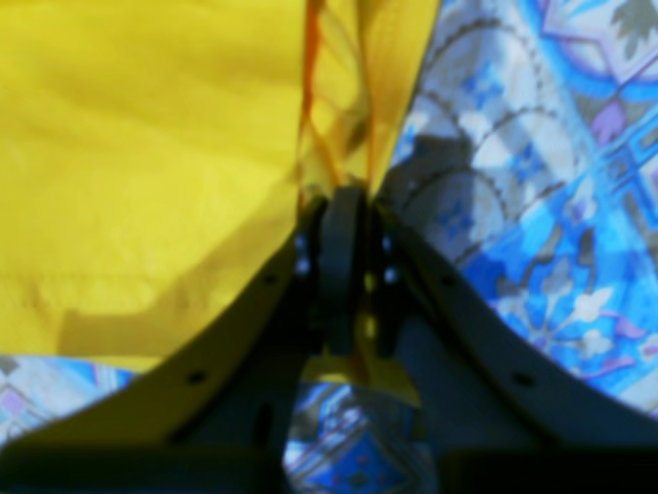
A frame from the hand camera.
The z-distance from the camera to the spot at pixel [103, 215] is eleven centimetres.
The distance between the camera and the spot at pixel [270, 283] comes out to eight centimetres.
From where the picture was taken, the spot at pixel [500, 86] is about ten centimetres away.
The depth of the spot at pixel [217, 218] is ten centimetres.
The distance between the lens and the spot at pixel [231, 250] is eleven centimetres.
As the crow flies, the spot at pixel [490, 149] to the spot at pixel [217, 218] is eight centimetres.
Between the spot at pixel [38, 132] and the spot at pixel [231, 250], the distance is six centimetres.
